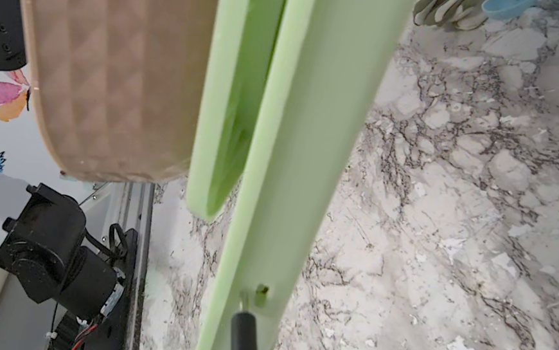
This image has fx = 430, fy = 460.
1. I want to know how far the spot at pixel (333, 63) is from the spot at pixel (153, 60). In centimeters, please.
Approximately 3.9 centimeters.
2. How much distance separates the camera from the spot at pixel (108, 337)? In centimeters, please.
Approximately 45.2 centimeters.
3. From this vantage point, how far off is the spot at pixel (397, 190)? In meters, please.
Approximately 0.379 meters.
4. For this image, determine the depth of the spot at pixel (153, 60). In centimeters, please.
Approximately 8.9 centimeters.
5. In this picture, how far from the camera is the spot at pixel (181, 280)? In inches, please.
Approximately 18.3 inches.
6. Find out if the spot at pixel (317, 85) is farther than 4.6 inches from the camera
No.
